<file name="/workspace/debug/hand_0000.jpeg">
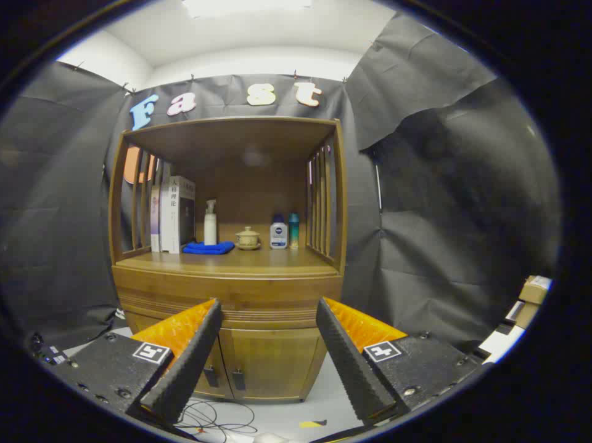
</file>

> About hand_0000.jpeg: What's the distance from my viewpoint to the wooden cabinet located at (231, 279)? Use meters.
Roughly 0.364 meters.
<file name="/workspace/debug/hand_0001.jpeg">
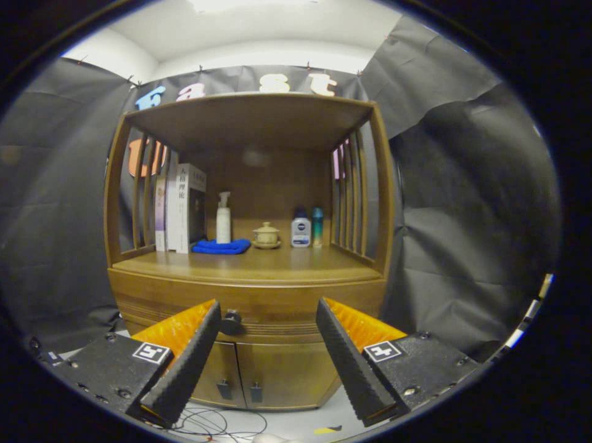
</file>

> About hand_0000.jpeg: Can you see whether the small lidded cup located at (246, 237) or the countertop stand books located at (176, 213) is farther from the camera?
Looks like the small lidded cup.
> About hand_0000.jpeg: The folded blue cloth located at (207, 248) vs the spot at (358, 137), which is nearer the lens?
It's the folded blue cloth located at (207, 248).
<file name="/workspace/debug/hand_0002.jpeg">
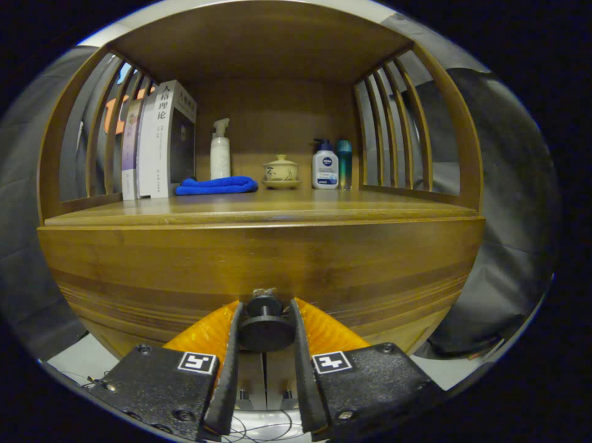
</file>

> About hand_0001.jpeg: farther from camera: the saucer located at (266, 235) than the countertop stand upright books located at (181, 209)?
Yep.
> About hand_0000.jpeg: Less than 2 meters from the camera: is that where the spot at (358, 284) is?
Yep.
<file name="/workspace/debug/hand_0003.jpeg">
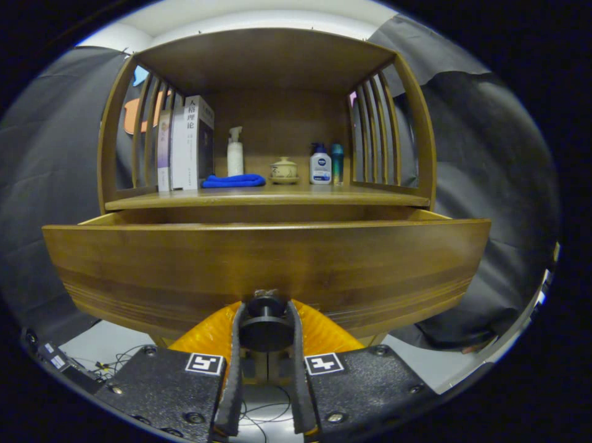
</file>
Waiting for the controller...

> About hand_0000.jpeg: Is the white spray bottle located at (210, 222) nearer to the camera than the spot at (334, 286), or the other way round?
The spot at (334, 286), I think.
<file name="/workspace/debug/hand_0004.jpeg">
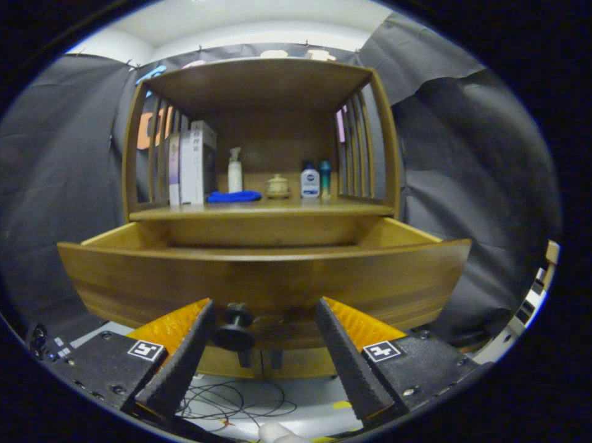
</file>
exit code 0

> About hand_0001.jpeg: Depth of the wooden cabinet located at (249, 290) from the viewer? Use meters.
Roughly 0.292 meters.
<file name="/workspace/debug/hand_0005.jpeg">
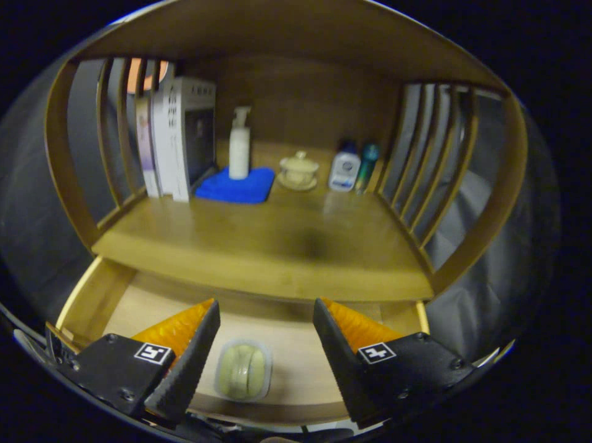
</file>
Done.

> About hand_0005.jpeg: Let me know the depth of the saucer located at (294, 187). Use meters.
It's roughly 0.414 meters from the lens.
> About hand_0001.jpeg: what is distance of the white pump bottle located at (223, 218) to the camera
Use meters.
0.581 meters, roughly.
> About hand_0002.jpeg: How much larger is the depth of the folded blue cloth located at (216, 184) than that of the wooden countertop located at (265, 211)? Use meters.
Looks like 0.183 meters.
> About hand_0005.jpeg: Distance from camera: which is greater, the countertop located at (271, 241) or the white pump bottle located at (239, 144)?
The white pump bottle is the more distant one.
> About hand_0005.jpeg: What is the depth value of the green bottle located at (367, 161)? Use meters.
Depth: 0.426 meters.
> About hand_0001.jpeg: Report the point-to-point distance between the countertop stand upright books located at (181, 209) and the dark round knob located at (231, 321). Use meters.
Just about 0.349 meters.
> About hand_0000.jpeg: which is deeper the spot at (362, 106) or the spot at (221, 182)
The spot at (362, 106) sits farther back.
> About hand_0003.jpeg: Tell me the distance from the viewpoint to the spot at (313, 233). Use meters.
Somewhere near 0.140 meters.
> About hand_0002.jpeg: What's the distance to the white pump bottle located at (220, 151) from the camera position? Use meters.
Depth: 0.384 meters.
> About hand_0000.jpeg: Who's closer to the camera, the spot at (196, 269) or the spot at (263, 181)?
Closer: the spot at (196, 269)
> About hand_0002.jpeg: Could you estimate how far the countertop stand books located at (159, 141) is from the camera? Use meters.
About 0.249 meters.
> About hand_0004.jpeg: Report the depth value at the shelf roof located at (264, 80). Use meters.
It's 0.378 meters away.
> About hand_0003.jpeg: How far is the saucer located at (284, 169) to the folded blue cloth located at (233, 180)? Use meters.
That's roughly 0.140 meters.
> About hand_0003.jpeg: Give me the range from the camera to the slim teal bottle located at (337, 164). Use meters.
That's 0.571 meters.
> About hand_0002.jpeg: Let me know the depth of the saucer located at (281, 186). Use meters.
Close to 0.399 meters.
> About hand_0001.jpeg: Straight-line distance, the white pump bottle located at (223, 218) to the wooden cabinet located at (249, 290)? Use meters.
I get 0.352 meters.
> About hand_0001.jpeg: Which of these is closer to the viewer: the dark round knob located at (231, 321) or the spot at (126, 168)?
The dark round knob located at (231, 321) is nearer the lens.
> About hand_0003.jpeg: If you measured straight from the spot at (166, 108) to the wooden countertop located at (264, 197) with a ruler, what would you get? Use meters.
Roughly 0.447 meters in a straight line.
